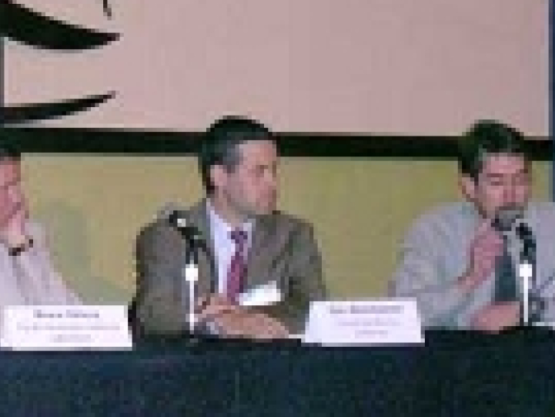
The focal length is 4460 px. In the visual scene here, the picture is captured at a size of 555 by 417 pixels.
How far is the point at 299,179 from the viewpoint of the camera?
1256 centimetres

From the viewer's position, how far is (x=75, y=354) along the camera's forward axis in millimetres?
7700

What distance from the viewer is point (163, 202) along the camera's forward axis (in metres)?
12.2

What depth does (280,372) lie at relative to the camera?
7917 millimetres

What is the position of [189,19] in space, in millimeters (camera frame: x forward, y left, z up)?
(12300, 242, 520)

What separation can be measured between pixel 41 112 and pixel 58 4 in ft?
1.01

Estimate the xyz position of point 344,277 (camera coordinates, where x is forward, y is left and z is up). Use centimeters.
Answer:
(1270, -19, -20)

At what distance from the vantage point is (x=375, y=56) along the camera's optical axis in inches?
503

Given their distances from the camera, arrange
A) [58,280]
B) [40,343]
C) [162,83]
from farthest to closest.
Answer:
1. [162,83]
2. [58,280]
3. [40,343]

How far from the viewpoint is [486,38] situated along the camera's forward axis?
42.8 feet

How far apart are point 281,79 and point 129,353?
4749 millimetres

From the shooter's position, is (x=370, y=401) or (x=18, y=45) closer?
(x=370, y=401)

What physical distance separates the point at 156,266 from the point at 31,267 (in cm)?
35

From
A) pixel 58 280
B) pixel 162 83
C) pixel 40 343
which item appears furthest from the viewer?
pixel 162 83

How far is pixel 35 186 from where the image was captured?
1191cm

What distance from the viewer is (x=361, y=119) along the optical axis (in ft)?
41.6

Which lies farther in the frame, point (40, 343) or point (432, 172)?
point (432, 172)

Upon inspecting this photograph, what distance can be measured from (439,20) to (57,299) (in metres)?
3.07

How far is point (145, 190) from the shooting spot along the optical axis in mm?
12129

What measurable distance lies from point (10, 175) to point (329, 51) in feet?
9.70

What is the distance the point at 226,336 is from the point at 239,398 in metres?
0.92

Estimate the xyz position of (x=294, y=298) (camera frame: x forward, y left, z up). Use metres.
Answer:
(10.51, -0.04, -0.21)

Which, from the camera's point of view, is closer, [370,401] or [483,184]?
[370,401]
